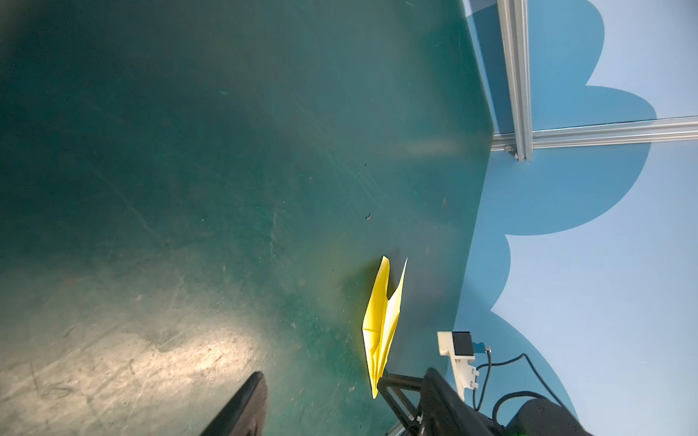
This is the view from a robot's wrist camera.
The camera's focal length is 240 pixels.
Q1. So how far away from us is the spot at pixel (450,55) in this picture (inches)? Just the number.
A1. 16.9

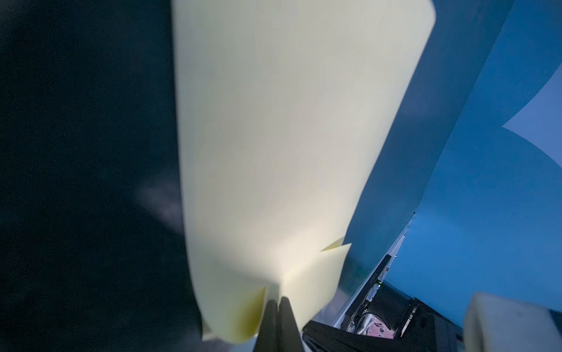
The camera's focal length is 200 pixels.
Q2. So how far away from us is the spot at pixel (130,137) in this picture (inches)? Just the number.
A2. 1.6

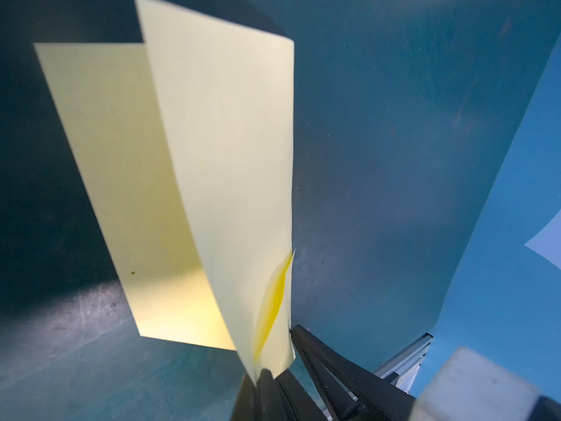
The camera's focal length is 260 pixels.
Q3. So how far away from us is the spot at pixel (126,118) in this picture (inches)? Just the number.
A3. 3.3

